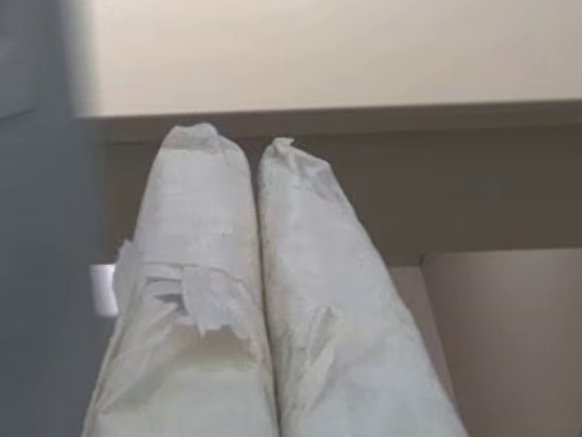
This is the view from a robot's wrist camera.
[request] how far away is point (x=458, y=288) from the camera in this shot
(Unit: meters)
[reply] 0.90
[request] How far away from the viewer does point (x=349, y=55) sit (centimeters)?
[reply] 45
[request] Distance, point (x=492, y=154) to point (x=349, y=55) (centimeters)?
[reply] 8
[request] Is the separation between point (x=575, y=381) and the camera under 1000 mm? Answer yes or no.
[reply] yes
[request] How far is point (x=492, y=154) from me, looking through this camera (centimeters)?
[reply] 45
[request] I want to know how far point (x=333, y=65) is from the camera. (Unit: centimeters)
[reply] 44
